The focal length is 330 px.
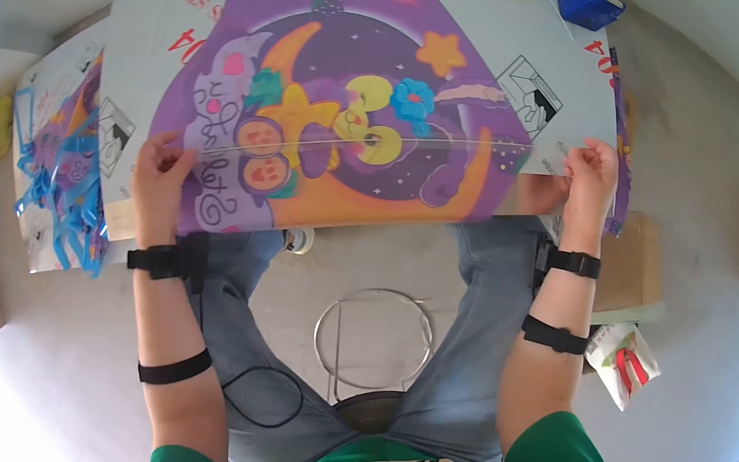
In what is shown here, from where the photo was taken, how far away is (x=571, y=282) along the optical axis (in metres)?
0.323

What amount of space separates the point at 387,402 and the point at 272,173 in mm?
409

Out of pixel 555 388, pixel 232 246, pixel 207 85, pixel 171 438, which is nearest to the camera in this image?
pixel 171 438

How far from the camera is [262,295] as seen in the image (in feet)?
2.988

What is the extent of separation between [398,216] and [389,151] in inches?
3.24

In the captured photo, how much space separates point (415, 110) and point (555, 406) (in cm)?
38.7

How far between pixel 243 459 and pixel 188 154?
0.416m

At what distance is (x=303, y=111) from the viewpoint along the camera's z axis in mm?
376

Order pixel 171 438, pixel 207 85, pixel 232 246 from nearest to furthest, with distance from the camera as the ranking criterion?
pixel 171 438 < pixel 207 85 < pixel 232 246

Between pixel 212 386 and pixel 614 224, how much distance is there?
1.011 metres

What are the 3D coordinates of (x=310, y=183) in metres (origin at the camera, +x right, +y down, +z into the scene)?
(-0.071, -0.058, 0.395)

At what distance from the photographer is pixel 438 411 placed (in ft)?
1.341

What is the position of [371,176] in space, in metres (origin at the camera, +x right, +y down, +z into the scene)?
(0.002, -0.067, 0.396)

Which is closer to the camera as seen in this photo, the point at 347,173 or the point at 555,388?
the point at 555,388

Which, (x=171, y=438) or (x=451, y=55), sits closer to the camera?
(x=171, y=438)

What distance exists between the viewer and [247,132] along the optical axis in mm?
380

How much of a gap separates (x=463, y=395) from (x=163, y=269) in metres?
0.414

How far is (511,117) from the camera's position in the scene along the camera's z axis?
0.382 meters

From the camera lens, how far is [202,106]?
0.367 metres

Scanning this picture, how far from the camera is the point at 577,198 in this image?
327 millimetres

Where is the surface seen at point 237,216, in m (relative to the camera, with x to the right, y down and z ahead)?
(-0.168, -0.021, 0.396)

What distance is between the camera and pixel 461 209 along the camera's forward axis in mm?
408

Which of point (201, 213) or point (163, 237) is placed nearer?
point (163, 237)
